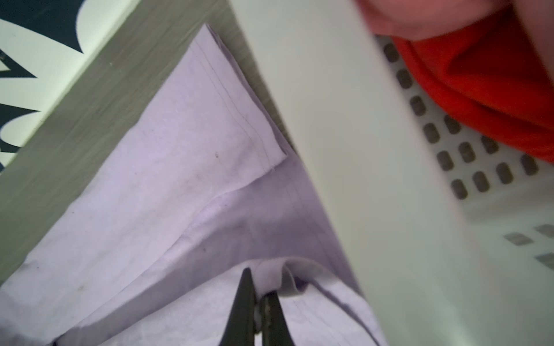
How far off is the spot at pixel (371, 331) from whoever took this picture (centimetres)?
Answer: 12.7 cm
Compared with the spot at pixel (426, 127), is the lavender tee at (150, 179) closer to the camera?
Answer: Nope
closer to camera: the spot at pixel (241, 303) or the spot at pixel (117, 258)?
Answer: The spot at pixel (241, 303)
Would you say the spot at pixel (122, 235) lies more than 30 cm from where the camera is?
Answer: Nope
What's the difference between how far the spot at pixel (257, 125) is and how far the spot at pixel (470, 170) is from the camera (centimetres)?
Answer: 4.4 cm
Between the spot at pixel (426, 127) and the lavender tee at (150, 179), how far is it (centimetres)?
Answer: 21.6 cm
